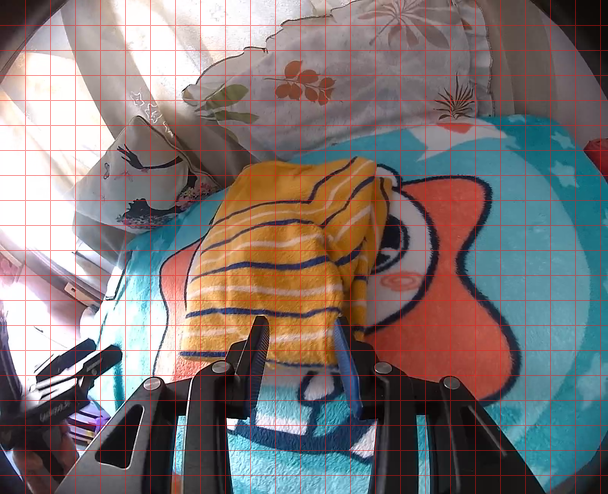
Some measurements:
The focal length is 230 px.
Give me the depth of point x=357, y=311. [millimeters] 157
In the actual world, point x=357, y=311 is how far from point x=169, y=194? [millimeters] 434
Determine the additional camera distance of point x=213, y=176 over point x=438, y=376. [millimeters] 336
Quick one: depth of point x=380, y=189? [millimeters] 228
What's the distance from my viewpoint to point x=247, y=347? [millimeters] 92
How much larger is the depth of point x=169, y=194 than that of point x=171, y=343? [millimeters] 129
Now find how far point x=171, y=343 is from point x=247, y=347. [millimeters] 261
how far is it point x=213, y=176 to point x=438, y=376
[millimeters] 529
